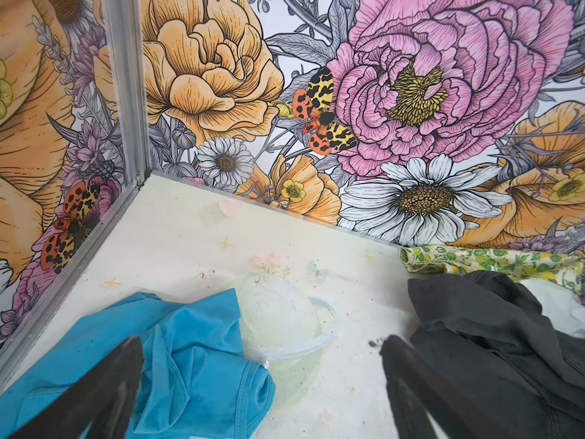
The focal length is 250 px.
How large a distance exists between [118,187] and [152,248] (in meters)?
0.18

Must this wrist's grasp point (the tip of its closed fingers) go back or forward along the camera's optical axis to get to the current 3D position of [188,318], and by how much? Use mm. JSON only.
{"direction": "forward", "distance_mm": 228}

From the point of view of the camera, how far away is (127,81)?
1.293 feet

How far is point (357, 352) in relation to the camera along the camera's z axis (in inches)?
17.38

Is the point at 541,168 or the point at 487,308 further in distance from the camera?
the point at 541,168

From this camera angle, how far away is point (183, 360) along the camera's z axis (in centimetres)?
30.6

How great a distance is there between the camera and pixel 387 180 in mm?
556

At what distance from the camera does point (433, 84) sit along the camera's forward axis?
430 mm

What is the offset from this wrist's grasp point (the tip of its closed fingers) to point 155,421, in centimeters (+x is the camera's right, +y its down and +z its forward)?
(-13.0, 14.8, 15.0)

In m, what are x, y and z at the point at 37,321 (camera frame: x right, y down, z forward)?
(-0.383, 0.144, 0.330)

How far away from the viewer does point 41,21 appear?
23.4cm

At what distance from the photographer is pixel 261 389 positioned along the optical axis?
33.3 centimetres

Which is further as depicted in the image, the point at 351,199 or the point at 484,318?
the point at 351,199

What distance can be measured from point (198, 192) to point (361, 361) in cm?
43.9

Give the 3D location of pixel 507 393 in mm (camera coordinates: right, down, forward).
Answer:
(330, 252, 437)

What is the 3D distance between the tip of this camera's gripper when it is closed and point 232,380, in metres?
0.26

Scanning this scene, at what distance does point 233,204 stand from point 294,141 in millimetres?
187

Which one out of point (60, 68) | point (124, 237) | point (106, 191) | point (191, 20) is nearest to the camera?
point (60, 68)

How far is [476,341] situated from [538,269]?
0.739 feet

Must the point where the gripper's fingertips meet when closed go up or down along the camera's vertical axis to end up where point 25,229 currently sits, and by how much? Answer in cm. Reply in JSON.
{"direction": "up", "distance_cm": 3.5}

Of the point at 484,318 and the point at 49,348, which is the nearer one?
the point at 49,348

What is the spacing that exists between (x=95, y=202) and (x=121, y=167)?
3.75 inches

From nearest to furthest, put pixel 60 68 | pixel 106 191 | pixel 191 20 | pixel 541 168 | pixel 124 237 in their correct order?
pixel 60 68, pixel 191 20, pixel 124 237, pixel 106 191, pixel 541 168

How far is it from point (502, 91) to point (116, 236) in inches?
26.99

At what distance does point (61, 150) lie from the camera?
0.31 m

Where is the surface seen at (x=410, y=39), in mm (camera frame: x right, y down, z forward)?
(175, -254, 388)

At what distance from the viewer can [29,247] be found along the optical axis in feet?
0.97
